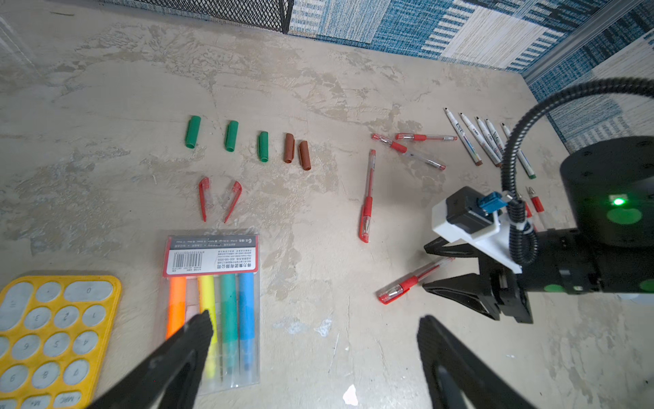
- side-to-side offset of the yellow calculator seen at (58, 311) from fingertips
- It comes to 221 millimetres left.
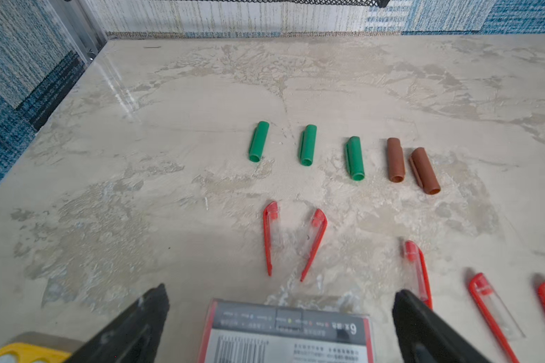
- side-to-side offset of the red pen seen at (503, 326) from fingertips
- It comes to 138 millimetres right.
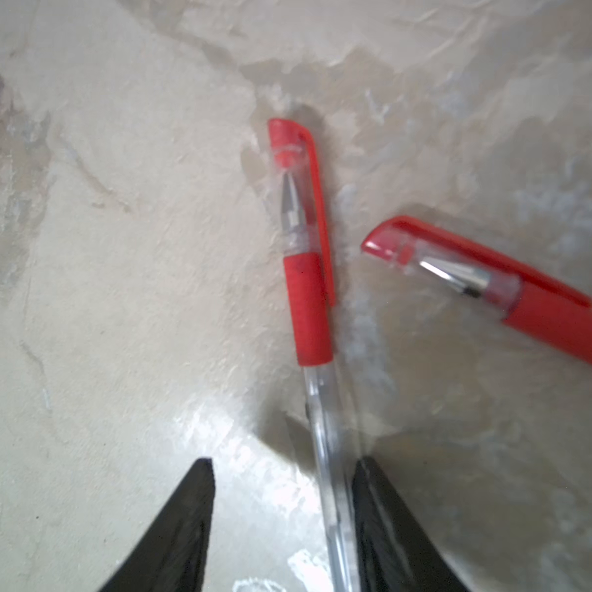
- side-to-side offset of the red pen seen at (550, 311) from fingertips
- It comes to 58 millimetres right.
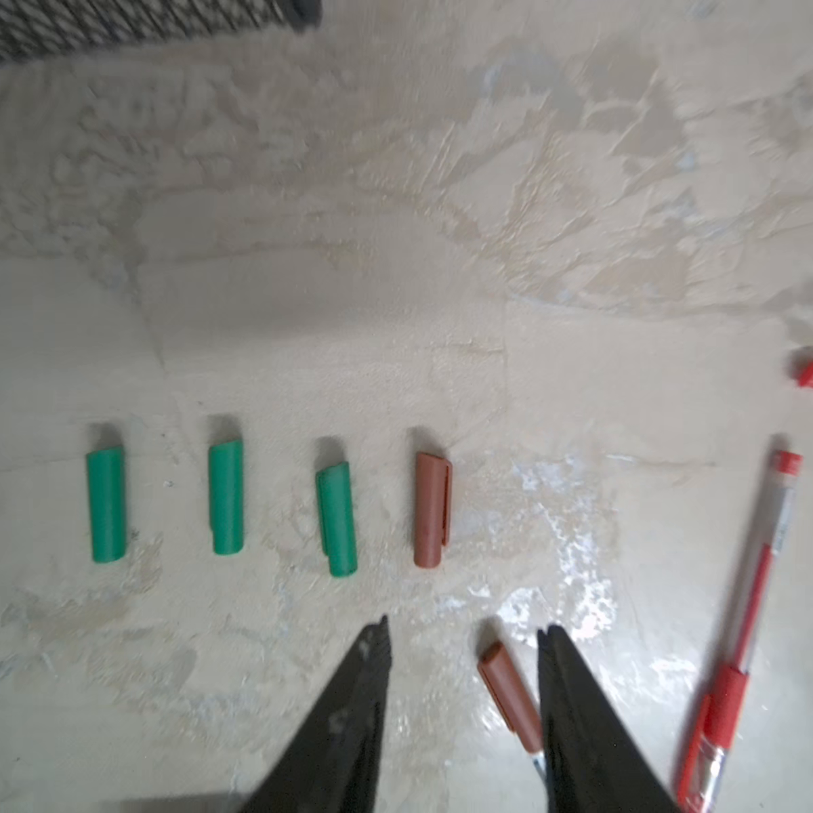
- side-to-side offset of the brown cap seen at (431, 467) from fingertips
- It comes to 14 millimetres left.
